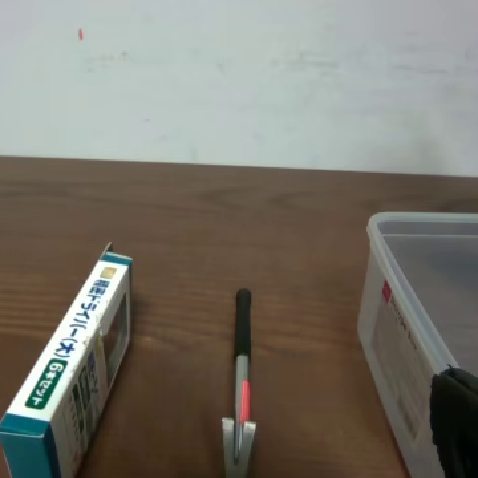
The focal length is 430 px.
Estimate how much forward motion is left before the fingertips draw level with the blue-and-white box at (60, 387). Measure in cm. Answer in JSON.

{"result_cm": 8.1}

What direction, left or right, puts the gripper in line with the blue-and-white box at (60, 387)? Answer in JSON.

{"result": "left"}

